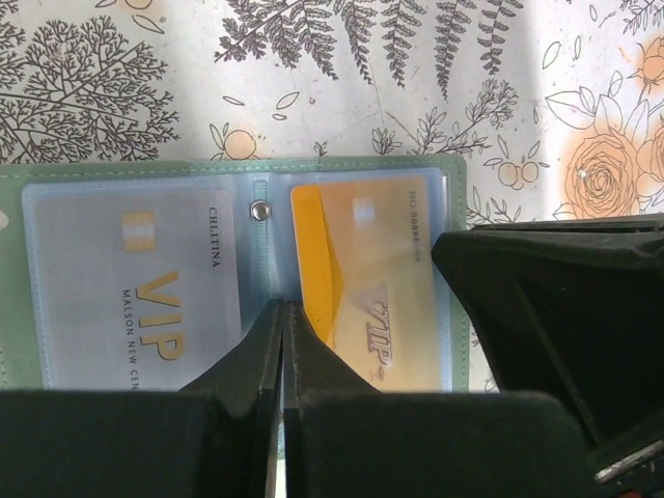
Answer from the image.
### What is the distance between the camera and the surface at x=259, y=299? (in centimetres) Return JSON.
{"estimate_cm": 14.5}

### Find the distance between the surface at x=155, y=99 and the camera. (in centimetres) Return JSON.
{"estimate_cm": 13.2}

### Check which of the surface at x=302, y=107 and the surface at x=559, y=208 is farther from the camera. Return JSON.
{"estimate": "surface at x=559, y=208"}

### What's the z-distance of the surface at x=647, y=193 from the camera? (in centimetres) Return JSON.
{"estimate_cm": 20.7}

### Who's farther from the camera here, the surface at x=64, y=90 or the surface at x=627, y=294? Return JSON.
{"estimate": "surface at x=64, y=90"}

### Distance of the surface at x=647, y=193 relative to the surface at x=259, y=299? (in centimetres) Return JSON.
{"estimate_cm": 17.8}

